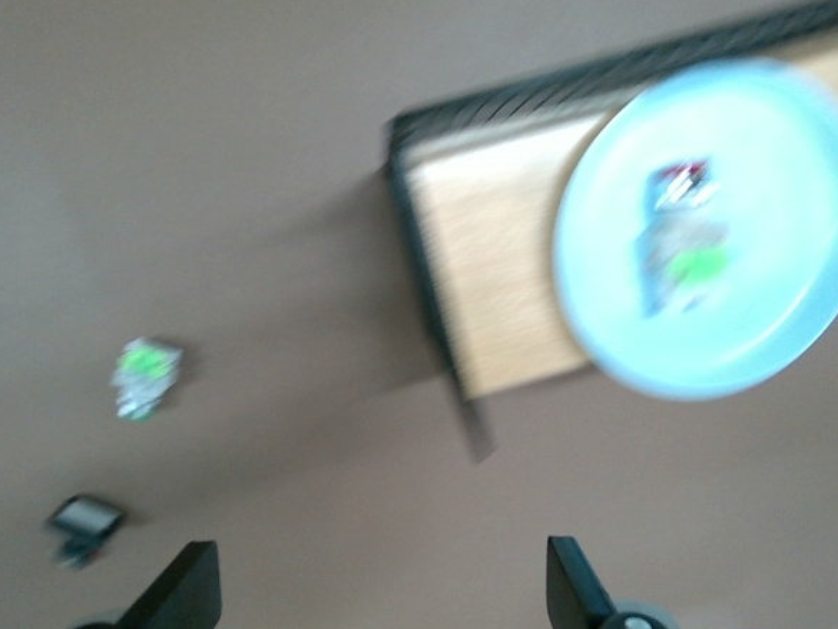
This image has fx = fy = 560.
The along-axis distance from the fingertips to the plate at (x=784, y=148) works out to 169 millimetres.
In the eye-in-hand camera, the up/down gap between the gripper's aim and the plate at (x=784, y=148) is 160 millimetres up.
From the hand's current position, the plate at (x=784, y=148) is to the right.
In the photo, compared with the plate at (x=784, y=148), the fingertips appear lower.
